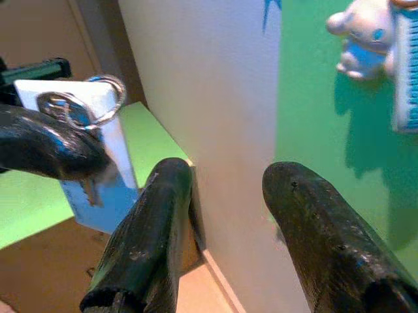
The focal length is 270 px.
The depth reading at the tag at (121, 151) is 0.109m.
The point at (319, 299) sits 0.068m from the camera.
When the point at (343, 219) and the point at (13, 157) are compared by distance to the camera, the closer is the point at (343, 219).
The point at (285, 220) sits 0.086m from the camera.
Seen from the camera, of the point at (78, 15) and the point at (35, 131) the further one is the point at (78, 15).
